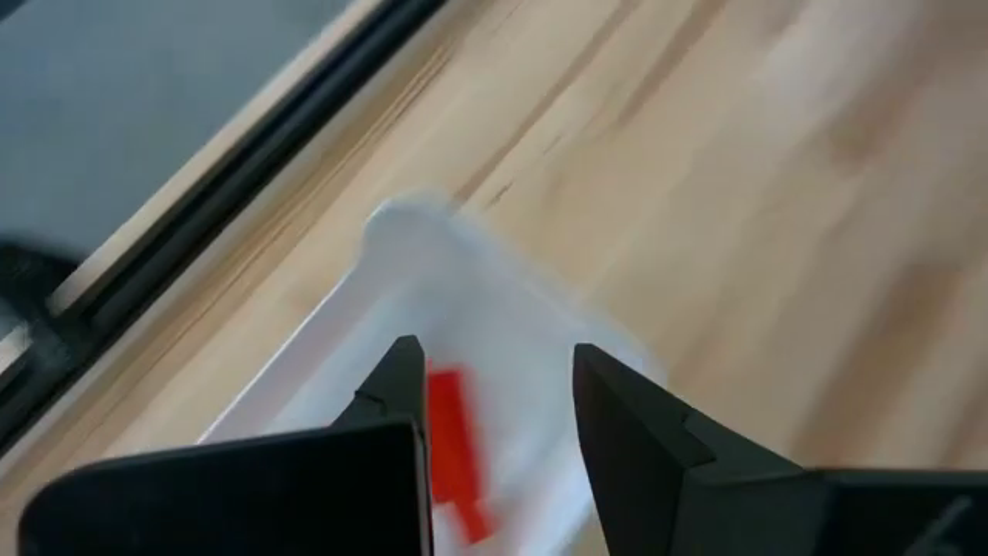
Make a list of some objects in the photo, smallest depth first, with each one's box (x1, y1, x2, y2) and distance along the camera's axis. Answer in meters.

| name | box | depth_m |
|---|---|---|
| red object | [426, 368, 492, 544] | 0.248 |
| white plastic tray | [201, 201, 665, 554] | 0.275 |

